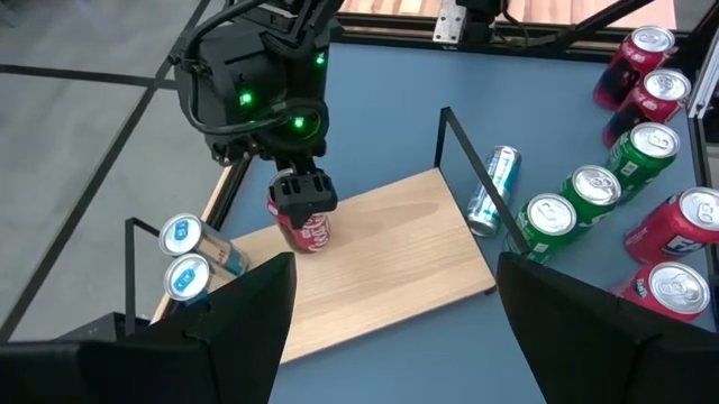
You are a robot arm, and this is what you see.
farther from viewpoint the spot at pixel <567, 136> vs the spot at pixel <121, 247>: the spot at pixel <121, 247>
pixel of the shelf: <392, 242>
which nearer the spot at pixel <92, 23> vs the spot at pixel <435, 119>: the spot at pixel <435, 119>
